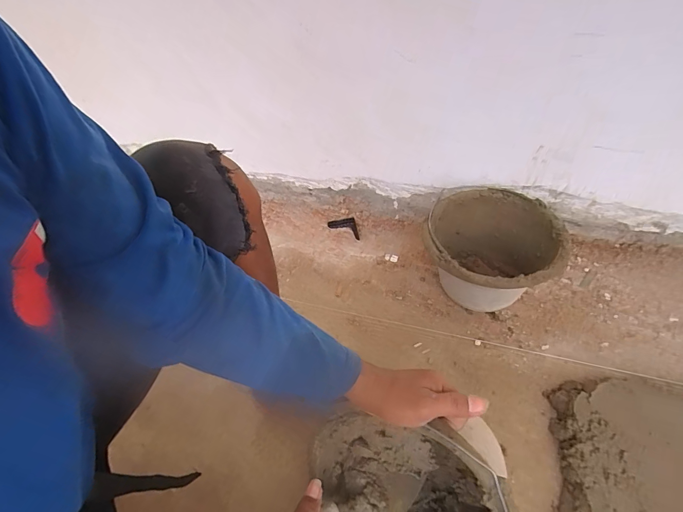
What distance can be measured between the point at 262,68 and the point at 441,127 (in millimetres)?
469

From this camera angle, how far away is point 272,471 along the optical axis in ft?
1.91

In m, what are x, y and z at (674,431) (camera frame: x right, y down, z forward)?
(0.497, 0.262, 0.530)

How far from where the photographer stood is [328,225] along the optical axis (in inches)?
40.28

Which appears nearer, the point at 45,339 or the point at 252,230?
the point at 45,339

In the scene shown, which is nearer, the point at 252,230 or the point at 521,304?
the point at 252,230

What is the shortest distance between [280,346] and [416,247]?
649 mm

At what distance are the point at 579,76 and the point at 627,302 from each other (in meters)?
0.46

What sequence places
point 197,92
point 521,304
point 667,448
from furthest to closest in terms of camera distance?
point 197,92 > point 521,304 > point 667,448

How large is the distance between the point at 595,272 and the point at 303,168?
0.77 m

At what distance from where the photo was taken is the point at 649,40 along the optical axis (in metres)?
0.57

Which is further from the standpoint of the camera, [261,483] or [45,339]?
[261,483]

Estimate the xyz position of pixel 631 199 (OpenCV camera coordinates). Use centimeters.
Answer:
(61.7, -12.1, 75.4)

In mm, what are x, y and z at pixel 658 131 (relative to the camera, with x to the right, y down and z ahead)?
(605, -238, 677)

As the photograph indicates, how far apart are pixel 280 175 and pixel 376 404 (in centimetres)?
80.8

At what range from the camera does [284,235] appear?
1.02 m

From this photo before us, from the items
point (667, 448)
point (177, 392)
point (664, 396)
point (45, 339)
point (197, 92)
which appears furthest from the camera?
point (197, 92)

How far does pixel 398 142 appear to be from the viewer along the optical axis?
2.837 ft

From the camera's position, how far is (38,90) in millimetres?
207

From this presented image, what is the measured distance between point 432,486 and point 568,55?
28.64 inches

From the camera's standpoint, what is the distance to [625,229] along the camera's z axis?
0.81 m

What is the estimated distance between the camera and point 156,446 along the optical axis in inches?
24.71

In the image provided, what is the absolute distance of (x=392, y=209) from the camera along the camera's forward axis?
3.280ft
